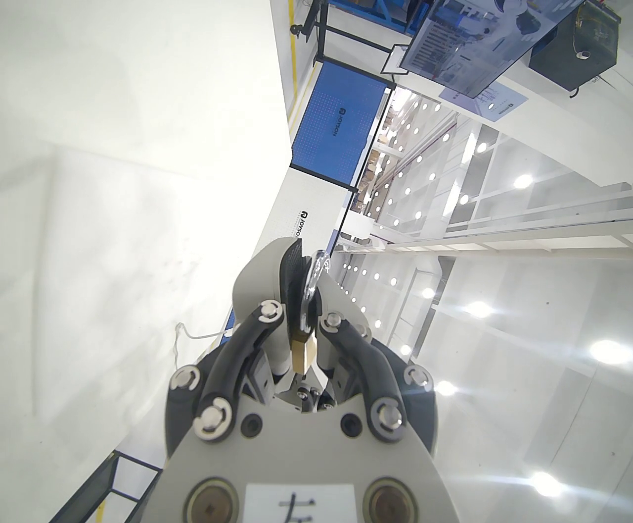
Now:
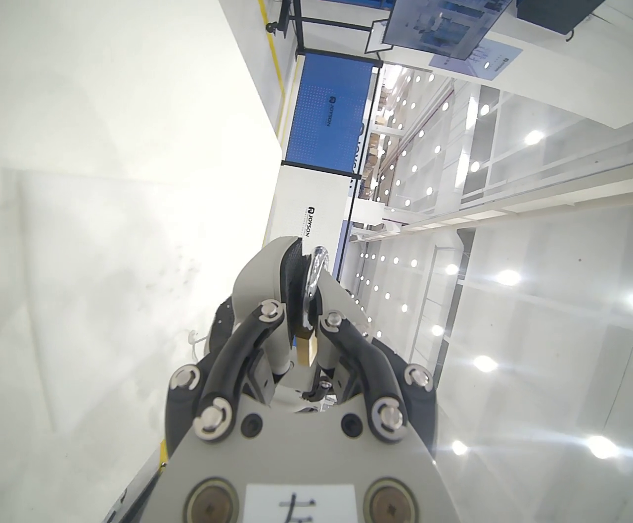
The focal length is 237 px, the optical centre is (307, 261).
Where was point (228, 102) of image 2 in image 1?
[257, 103]
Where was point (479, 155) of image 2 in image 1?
[470, 189]
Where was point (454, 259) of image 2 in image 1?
[431, 284]
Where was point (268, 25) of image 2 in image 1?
[293, 26]
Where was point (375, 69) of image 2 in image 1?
[387, 90]
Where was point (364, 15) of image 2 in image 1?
[387, 36]
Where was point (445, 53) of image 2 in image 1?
[456, 88]
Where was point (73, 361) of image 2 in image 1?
[66, 346]
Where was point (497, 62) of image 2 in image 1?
[502, 106]
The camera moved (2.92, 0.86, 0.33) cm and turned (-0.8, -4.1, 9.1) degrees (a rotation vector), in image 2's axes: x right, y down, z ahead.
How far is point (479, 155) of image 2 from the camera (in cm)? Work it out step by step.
In image 1: (470, 189)
Lens distortion: too large to triangulate
Depth by eye ~ 567.2 cm
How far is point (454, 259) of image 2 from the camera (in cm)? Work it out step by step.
In image 1: (431, 284)
Lens distortion: small
Corrected for the turn = (431, 284) rotated by (0.8, 4.1, -9.1) degrees = (455, 259)
Disparity in x = 455 - 454 = 1 px, too small to triangulate
Depth by eye ~ 644.0 cm
